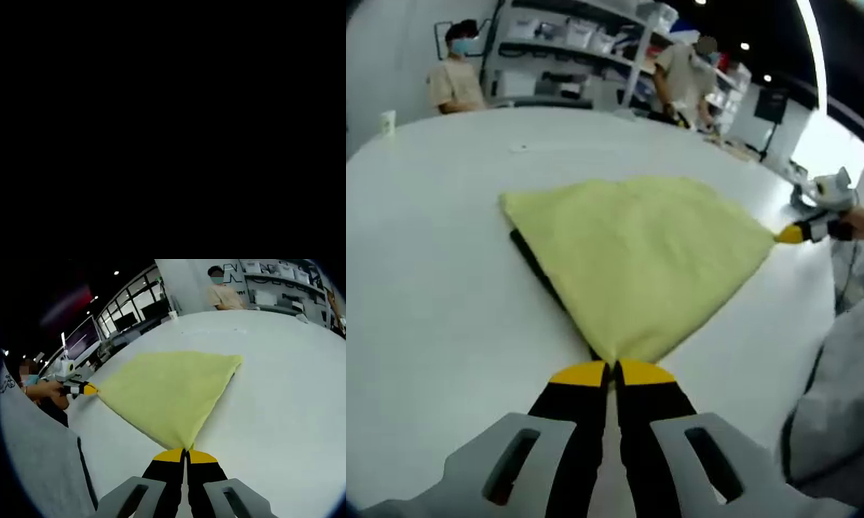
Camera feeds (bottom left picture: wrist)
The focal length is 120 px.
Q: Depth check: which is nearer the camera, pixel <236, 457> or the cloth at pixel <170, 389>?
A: pixel <236, 457>
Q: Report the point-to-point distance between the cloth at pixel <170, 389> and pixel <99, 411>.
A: 20.5 cm
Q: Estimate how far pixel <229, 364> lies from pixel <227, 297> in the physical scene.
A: 154.0 cm
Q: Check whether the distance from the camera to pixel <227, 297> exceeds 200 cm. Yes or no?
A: no
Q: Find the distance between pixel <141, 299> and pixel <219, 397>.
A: 446.4 cm
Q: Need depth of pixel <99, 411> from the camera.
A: 26.9 cm
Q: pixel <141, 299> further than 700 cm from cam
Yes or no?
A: no
